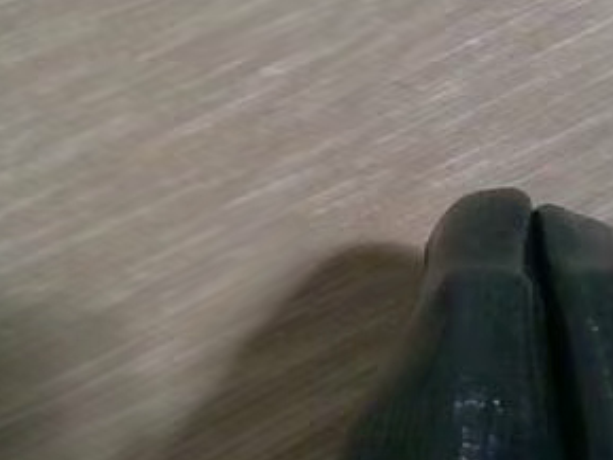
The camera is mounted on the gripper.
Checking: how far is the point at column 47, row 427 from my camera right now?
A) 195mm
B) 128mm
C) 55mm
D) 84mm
B) 128mm
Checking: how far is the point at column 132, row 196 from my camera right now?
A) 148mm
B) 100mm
A) 148mm
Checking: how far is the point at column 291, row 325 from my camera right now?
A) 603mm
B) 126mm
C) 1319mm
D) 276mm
B) 126mm
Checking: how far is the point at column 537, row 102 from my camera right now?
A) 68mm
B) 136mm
B) 136mm
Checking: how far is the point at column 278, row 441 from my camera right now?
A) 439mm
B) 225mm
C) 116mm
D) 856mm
C) 116mm
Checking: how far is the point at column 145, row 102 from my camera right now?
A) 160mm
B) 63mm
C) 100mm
A) 160mm
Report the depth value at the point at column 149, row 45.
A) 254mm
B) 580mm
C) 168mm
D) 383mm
C) 168mm
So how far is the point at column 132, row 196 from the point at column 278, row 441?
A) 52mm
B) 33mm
A) 52mm
